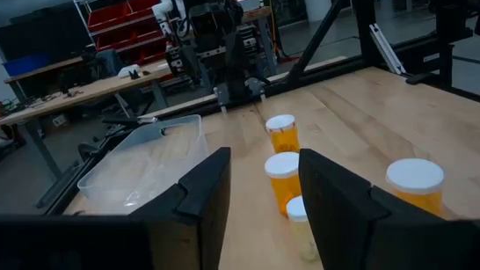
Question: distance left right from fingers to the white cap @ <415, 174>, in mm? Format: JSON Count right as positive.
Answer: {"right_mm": 141}

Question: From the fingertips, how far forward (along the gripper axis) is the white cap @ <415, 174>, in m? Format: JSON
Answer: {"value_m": 0.122}

